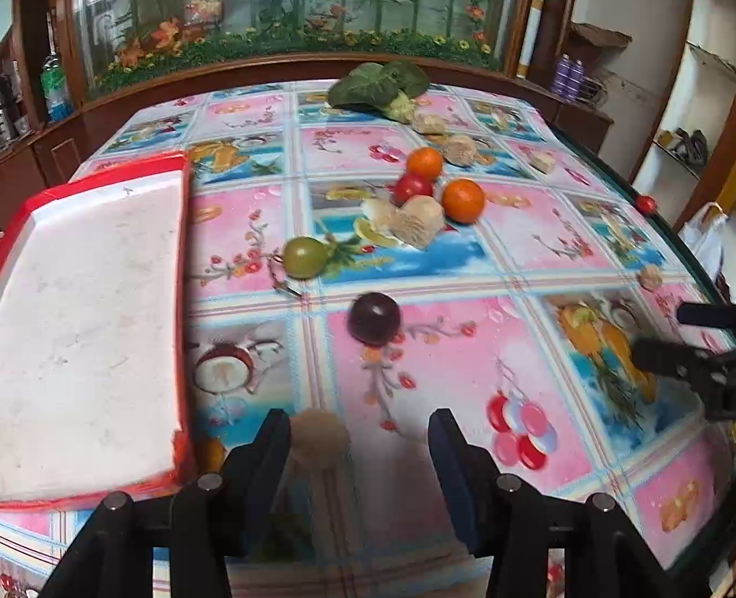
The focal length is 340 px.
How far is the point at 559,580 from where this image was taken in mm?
92

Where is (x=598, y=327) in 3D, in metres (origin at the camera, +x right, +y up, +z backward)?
(0.166, -0.017, -0.201)

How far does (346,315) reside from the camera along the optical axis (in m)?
0.187

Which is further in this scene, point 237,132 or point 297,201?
point 237,132

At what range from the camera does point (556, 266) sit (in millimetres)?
239

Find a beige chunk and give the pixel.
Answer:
[320, 437]

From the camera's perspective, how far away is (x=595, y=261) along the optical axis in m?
0.255

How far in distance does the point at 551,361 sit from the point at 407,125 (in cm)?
36.0

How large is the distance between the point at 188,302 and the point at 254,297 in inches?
1.67

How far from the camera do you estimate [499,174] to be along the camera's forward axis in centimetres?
33.5

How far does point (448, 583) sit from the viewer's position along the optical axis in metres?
0.097

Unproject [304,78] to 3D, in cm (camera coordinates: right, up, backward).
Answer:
(-22.1, 81.0, -102.0)

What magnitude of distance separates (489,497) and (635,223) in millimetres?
447

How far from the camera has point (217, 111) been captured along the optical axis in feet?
1.366

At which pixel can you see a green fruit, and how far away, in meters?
(303, 258), 0.192 meters

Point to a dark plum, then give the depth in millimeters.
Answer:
(374,318), 162 millimeters

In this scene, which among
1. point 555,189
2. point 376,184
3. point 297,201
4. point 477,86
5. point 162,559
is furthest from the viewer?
point 477,86

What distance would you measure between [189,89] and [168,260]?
45.20 inches

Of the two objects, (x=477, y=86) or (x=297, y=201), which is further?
(x=477, y=86)

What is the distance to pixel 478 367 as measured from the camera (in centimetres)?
17.1

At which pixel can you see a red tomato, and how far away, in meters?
(413, 188), 0.242 meters

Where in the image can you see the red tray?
[62, 309]
